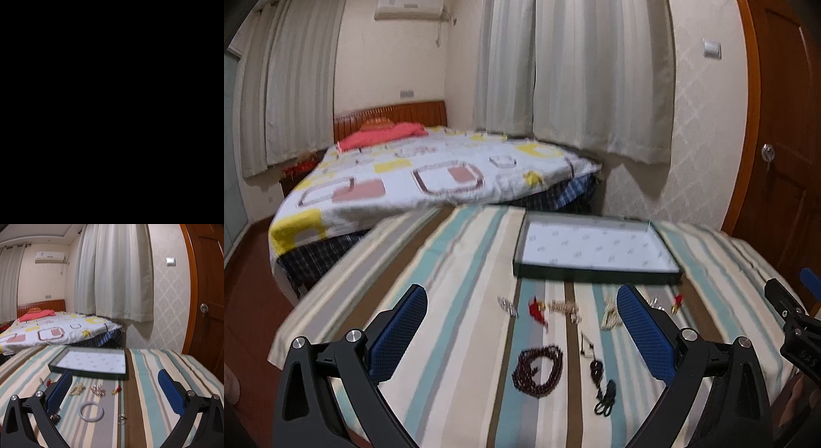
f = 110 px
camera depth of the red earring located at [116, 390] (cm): 31.4
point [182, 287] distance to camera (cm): 66.9
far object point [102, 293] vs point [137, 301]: point [102, 293]
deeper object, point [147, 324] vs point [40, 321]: point [40, 321]
